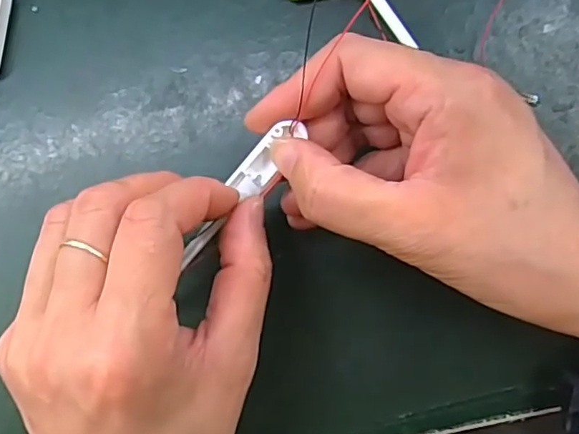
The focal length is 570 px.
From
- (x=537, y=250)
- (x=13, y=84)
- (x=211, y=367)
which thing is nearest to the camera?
(x=537, y=250)

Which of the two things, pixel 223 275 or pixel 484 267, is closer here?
pixel 484 267

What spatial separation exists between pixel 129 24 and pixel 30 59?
0.177 feet

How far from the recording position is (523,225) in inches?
6.75

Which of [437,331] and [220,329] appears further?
[437,331]

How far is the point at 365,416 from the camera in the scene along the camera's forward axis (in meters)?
0.254

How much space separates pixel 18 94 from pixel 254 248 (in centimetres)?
15.9

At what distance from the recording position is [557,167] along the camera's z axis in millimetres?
181

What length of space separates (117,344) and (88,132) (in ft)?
0.473

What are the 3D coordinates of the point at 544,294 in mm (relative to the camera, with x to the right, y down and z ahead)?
(78, 24, 176)

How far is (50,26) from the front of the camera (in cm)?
27.2

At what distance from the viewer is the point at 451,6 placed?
0.814 ft

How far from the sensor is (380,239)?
18.4cm

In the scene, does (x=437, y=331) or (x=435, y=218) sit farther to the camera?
(x=437, y=331)

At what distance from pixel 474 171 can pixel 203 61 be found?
0.144 meters

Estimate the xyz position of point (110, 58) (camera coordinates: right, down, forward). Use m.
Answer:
(-0.086, -0.077, 0.270)

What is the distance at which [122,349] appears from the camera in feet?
0.523

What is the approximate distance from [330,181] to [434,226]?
3.6cm

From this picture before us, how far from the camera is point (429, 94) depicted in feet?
0.582

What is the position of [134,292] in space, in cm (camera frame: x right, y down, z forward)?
(-4.5, 2.1, 16.4)

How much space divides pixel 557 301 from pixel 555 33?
0.126 metres

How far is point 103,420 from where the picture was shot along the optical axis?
6.47 inches

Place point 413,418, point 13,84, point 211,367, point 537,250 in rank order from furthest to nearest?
1. point 13,84
2. point 413,418
3. point 211,367
4. point 537,250
